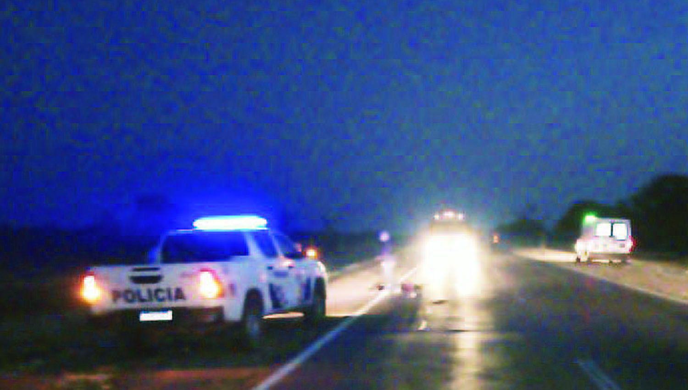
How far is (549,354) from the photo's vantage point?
15094 mm

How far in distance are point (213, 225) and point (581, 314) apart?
347 inches

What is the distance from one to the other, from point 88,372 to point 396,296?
52.4 ft

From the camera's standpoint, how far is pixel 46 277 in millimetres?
39938

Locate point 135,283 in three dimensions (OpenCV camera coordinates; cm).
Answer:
(-318, 135, 1544)

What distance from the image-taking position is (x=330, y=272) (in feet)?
143

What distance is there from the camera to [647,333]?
1803 centimetres

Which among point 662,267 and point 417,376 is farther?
point 662,267

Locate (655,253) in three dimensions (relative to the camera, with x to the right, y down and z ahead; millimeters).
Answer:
(20830, 3878, 67875)

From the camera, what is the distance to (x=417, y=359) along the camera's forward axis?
14578 millimetres

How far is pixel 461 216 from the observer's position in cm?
7588

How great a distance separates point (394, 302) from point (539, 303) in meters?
3.75

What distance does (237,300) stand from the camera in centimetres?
1558

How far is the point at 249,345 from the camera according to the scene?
51.9ft

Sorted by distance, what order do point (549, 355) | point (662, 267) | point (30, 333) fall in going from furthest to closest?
1. point (662, 267)
2. point (30, 333)
3. point (549, 355)

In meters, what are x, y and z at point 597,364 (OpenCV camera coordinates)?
(3.50, 2.34, 14.00)

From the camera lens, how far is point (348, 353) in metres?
15.4

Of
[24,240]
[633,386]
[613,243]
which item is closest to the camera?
[633,386]

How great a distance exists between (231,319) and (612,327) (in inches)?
310

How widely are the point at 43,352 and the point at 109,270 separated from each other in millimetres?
1753

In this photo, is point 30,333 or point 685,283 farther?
point 685,283

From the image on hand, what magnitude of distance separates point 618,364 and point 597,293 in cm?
1564

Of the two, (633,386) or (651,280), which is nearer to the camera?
(633,386)
